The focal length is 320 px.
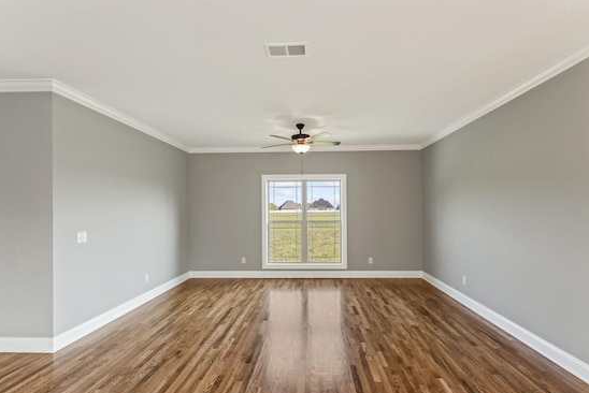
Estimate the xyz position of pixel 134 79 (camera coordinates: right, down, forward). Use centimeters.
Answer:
(-163, -119, 343)

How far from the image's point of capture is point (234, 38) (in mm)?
2577

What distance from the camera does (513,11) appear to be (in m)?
2.18

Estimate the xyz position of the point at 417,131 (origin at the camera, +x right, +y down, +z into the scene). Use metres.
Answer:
(2.15, -1.12, 5.59)

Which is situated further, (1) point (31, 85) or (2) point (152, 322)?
(2) point (152, 322)

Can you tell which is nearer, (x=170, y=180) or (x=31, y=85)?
(x=31, y=85)

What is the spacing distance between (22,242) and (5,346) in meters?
1.08

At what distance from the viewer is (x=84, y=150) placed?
155 inches

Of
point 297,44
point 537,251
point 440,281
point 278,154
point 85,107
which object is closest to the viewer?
point 297,44

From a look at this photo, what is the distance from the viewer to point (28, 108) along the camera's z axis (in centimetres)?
349

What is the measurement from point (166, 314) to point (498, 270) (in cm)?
444

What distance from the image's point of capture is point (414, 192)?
6.71 meters

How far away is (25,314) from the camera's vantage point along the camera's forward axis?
3.38m

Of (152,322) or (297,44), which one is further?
(152,322)

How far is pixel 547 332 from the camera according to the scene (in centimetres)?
300

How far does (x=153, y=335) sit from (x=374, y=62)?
3787 millimetres

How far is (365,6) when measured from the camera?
85.2 inches

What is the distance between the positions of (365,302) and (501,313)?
1.83 meters

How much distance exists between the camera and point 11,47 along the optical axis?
110 inches

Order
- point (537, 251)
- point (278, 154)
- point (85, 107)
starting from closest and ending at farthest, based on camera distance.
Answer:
point (537, 251) < point (85, 107) < point (278, 154)

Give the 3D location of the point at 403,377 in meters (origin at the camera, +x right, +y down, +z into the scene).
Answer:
(0.93, 1.54, 2.66)

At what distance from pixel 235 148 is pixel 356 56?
4.50 metres

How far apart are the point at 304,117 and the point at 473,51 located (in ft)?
7.86
